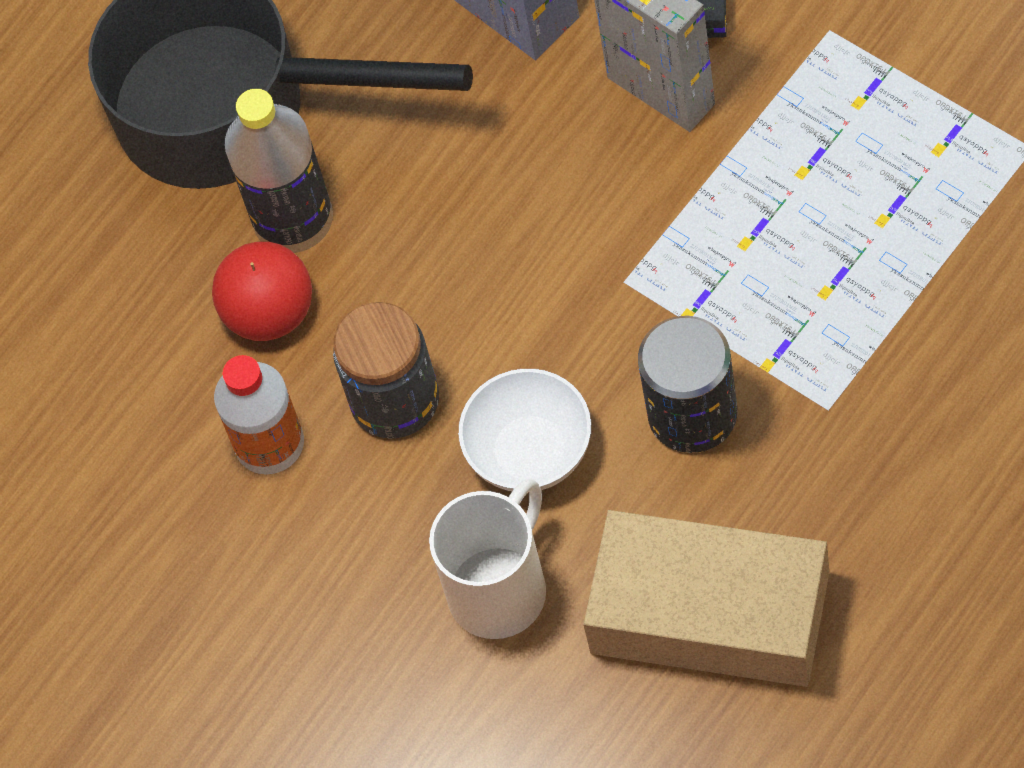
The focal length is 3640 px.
As far as I can tell, the bottle at (278, 173) is 2.98m from the camera.
From the lens, the box at (659, 55) is about 3.03m away.
The scene depth at the surface at (495, 640) is 2.92m.
From the lens, the surface at (158, 313) is about 3.09m away.
The distance from the camera to the surface at (668, 242) is 3.07m.
distance from the surface at (495, 640) to the bottle at (278, 173) is roughly 0.42m
The z-distance from the camera to the surface at (592, 134) is 3.12m.
The surface at (668, 242) and the box at (659, 55) are 0.16m apart.
